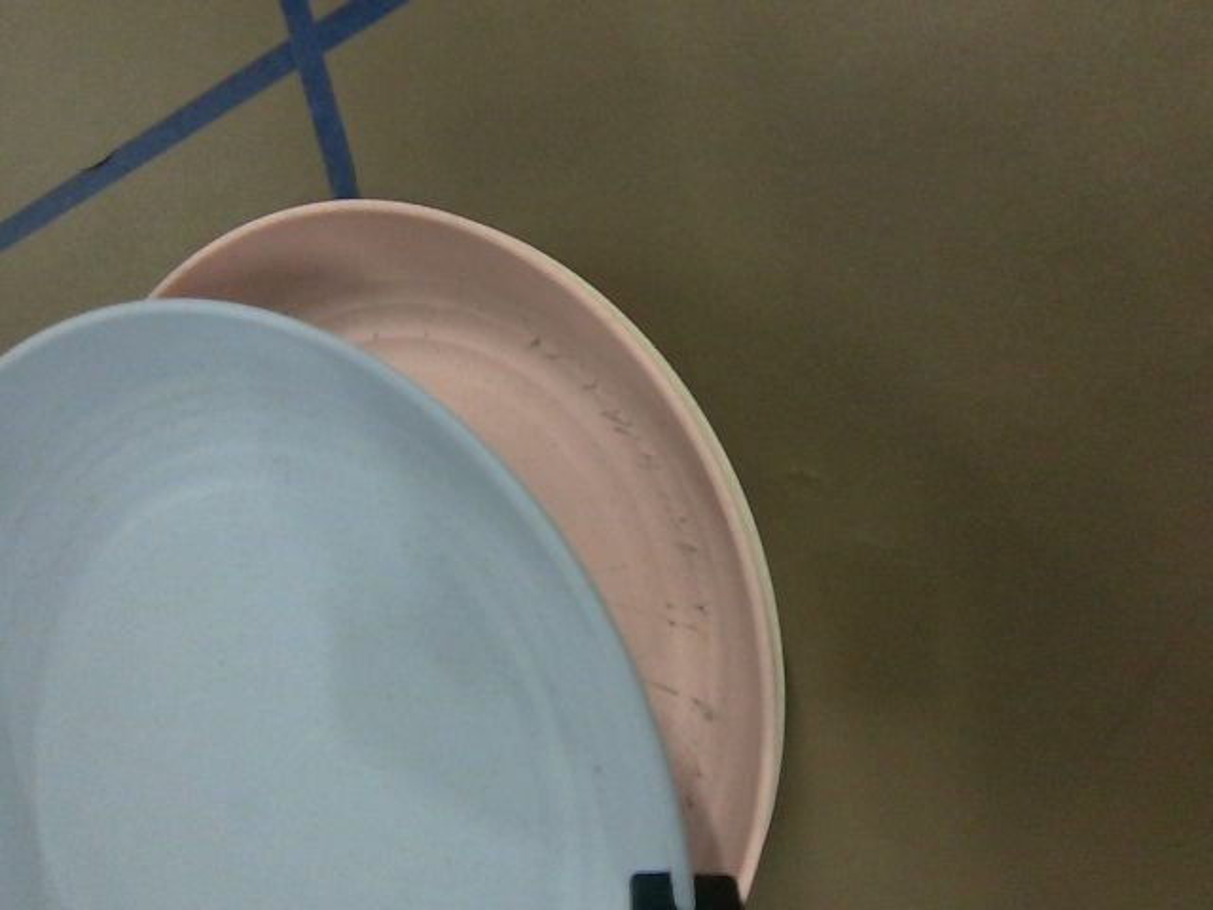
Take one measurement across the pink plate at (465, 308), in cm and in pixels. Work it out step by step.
Real size ≈ 16.7 cm
Edge pixels: (298, 208), (782, 721)
Size in the image = √((782 − 298)² + (721 − 208)²) = 705 px
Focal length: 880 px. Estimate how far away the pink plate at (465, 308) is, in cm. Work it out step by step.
Depth = focal length × real size / size in the image = 880 × 16.7 / 705 = 20.8 cm
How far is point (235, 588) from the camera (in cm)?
20.1
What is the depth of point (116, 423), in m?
0.198
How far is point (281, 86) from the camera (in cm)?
26.5
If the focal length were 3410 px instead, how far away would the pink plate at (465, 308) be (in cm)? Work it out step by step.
Depth = focal length × real size / size in the image = 3410 × 16.7 / 705 = 80.8 cm
